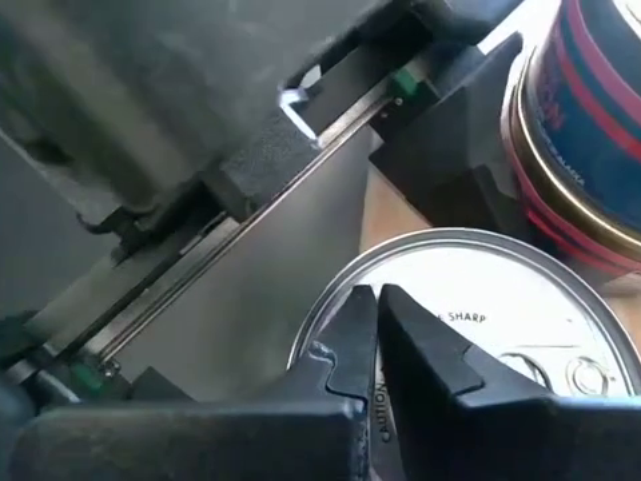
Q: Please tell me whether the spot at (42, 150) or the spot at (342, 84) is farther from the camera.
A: In this photo, of the spot at (42, 150) and the spot at (342, 84), the more distant one is the spot at (342, 84).
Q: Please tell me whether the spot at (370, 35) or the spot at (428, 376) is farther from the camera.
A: In this photo, of the spot at (370, 35) and the spot at (428, 376), the more distant one is the spot at (370, 35).
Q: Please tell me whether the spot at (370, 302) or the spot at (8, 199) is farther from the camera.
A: In this photo, of the spot at (370, 302) and the spot at (8, 199), the more distant one is the spot at (8, 199).
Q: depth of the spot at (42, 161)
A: The distance from the camera to the spot at (42, 161) is 6.8 cm.
